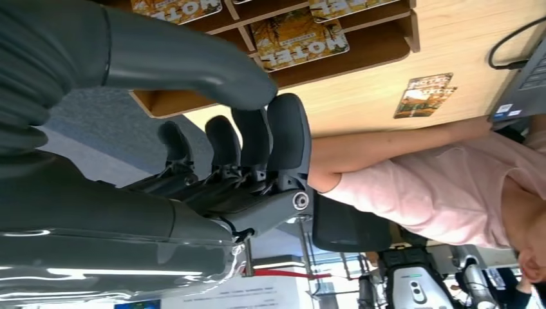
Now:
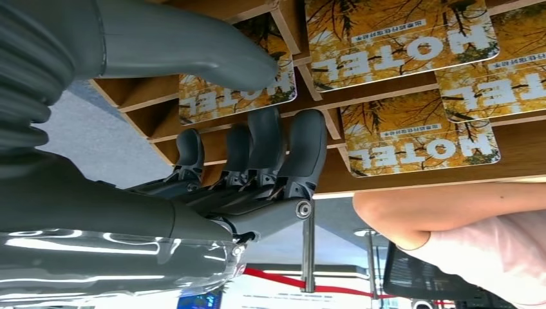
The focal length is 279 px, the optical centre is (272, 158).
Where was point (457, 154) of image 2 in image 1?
[326, 49]
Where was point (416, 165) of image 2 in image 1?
[303, 59]
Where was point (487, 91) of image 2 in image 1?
[333, 3]
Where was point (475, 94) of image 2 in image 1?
[328, 6]
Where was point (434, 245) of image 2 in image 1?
[346, 184]
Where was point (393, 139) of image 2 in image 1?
[288, 45]
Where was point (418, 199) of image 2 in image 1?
[330, 146]
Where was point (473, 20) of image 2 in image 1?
out of view
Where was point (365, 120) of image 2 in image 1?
[269, 35]
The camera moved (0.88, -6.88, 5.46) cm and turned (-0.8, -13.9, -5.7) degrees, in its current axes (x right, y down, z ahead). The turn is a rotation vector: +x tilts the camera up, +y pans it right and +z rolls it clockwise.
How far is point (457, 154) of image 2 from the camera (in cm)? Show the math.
Match in image 1: (326, 49)
Lens distortion: small
Without the rotation = (326, 49) rotated by (0.8, 13.9, 5.7) degrees = (414, 45)
Shift in y = 45 - 154 = -109 px
Pixels from centre = 45 - 158 = -113 px
Depth = (focal length * move down - pixels from centre * move ahead) / shift = (279 * (-6.88) - (-113) * 5.46) / (-109) = (-1919.52 - (-616.98)) / (-109) = -1302.54 / (-109) = 11.9 cm
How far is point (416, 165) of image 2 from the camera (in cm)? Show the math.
Match in image 1: (303, 59)
Lens distortion: small
Without the rotation = (303, 59) rotated by (0.8, 13.9, 5.7) degrees = (386, 55)
Shift in y = 55 - 165 = -110 px
Pixels from centre = 55 - 158 = -103 px
Depth = (focal length * move down - pixels from centre * move ahead) / shift = (279 * (-6.88) - (-103) * 5.46) / (-110) = (-1919.52 - (-562.38)) / (-110) = -1357.14 / (-110) = 12.3 cm
